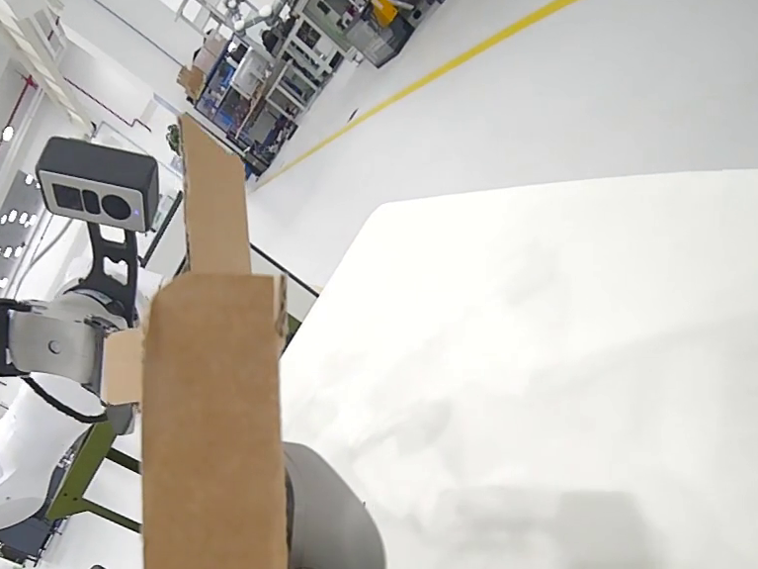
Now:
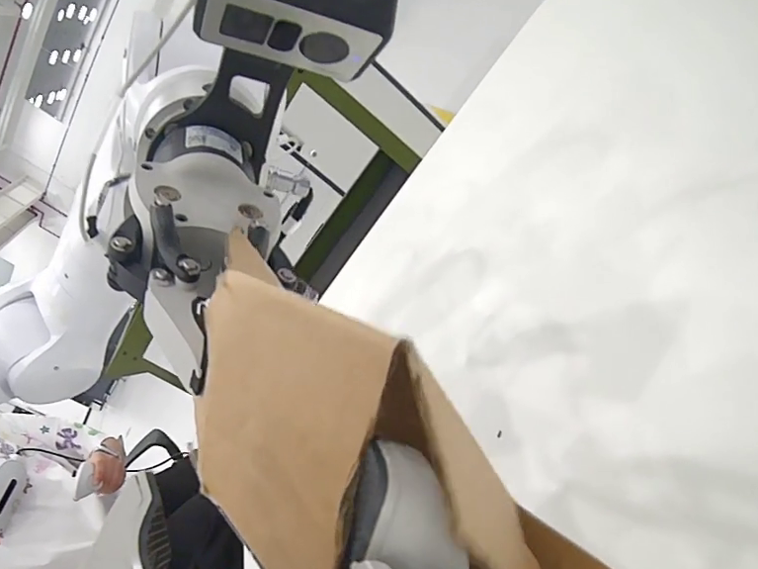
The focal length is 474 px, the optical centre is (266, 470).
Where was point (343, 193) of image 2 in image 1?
hidden
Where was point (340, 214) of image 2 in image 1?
hidden
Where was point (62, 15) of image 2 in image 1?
[5, 219]
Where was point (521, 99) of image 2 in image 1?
[360, 281]
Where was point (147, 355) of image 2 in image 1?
[87, 495]
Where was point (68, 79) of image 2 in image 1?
[9, 270]
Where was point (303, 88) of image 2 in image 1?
hidden
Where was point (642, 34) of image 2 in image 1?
[426, 236]
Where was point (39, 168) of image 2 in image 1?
out of view
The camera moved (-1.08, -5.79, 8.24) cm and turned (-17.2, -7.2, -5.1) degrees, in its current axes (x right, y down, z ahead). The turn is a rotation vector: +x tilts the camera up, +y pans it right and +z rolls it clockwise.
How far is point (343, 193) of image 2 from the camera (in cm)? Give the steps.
In image 1: hidden, so can't triangulate
Estimated depth ≈ 97.3 cm
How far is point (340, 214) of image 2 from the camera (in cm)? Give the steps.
In image 1: hidden, so can't triangulate
Estimated depth ≈ 102.4 cm
